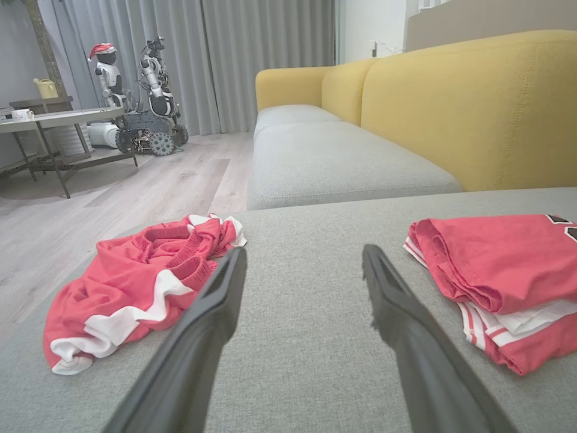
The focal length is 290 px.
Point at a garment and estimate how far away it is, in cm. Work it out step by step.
Pixel: (518, 270)
Endpoints: (514, 215), (573, 351)
Size in pixels = sqrt((573 - 514)**2 + (351 - 215)**2) = 148 px
Physical size ~ 15.0 cm
Distance = focal length * physical size / size in pixels = 290 * 15.0 / 148 = 29.4 cm
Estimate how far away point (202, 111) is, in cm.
355.9
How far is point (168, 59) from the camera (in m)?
3.281
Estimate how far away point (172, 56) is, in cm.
327.0
